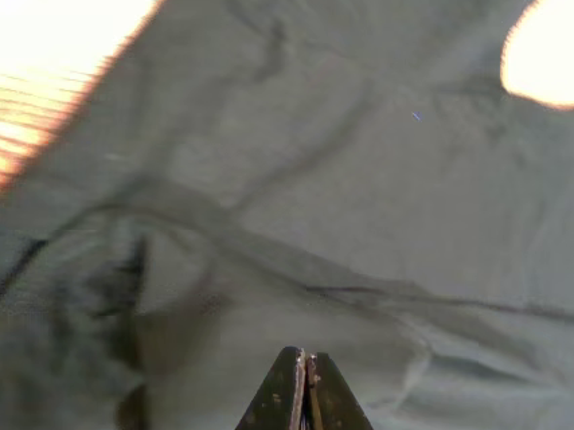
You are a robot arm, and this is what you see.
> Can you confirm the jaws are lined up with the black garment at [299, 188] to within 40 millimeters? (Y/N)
Y.
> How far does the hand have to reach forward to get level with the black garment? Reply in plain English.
159 millimeters more.
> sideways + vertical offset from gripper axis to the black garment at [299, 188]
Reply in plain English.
The gripper should go 4 millimeters to the left and 24 millimeters down.
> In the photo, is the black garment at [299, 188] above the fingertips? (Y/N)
Y.
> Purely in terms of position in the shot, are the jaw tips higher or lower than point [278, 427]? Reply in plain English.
The jaw tips are higher in the shot.
